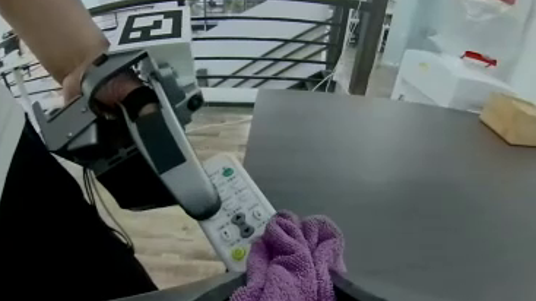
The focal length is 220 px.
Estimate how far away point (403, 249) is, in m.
0.180
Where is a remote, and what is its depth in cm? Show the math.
Position in the image: (232, 205)
Edge pixels: (202, 229), (260, 192)
Size in pixels = √((260 − 202)² + (229 − 192)²) = 69 px
True size ≈ 4.7 cm
Distance = focal length × true size / size in pixels = 220 × 4.7 / 69 = 15.0 cm
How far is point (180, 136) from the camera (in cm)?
13.5
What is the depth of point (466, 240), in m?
0.187
